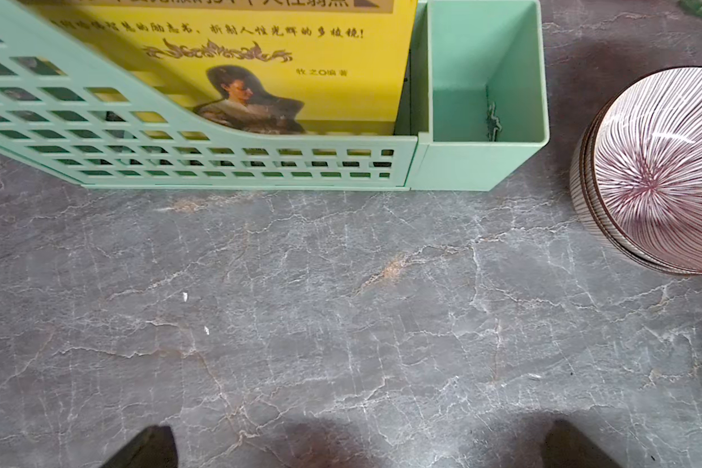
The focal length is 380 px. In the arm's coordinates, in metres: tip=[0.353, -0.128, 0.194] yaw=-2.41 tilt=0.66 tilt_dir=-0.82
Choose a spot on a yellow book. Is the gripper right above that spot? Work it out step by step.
Yellow book: at (229, 5)
Going straight down, the gripper lands at: (361, 353)
Error right in the picture ≈ -0.046 m
Error up in the picture ≈ 0.130 m
Picture right, in the arm's axes = (cos(yaw), sin(yaw)) = (cos(-2.41), sin(-2.41)) = (-0.744, -0.668)
Picture up, in the arm's axes = (-sin(yaw), cos(yaw)) = (0.668, -0.744)
Move = error right × picture right + error up × picture up = -0.046 × (-0.744, -0.668) + 0.130 × (0.668, -0.744) = (0.121, -0.066) m
Target = tip + move = (0.353, -0.128) + (0.121, -0.066) = (0.474, -0.194) m
Length of the move = √(0.121² + (-0.066)²) = 0.138 m
Lined up (within 0.02 m)? 0.138 ≥ 0.02, so no
